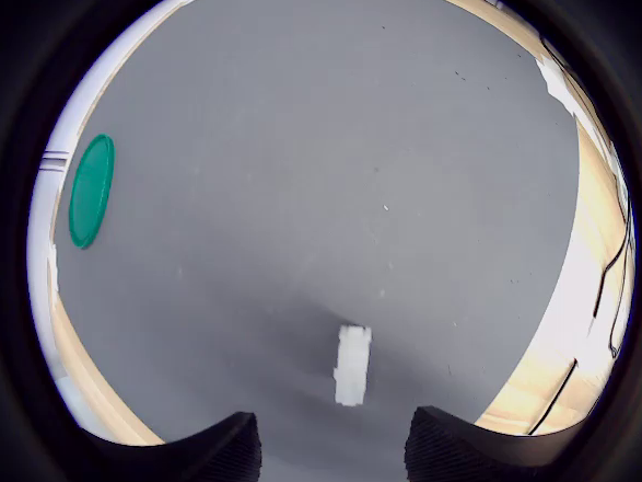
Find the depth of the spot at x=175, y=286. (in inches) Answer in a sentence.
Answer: Looking through the camera, the spot at x=175, y=286 is about 5.2 in away.
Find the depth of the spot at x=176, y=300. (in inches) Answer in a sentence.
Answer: Looking through the camera, the spot at x=176, y=300 is about 5.2 in away.
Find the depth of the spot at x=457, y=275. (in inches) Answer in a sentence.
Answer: Looking through the camera, the spot at x=457, y=275 is about 4.5 in away.
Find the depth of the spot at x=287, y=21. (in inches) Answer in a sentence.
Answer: Looking through the camera, the spot at x=287, y=21 is about 4.9 in away.
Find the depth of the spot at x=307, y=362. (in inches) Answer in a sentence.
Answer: Looking through the camera, the spot at x=307, y=362 is about 4.8 in away.
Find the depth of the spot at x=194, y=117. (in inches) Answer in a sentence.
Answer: Looking through the camera, the spot at x=194, y=117 is about 5.2 in away.
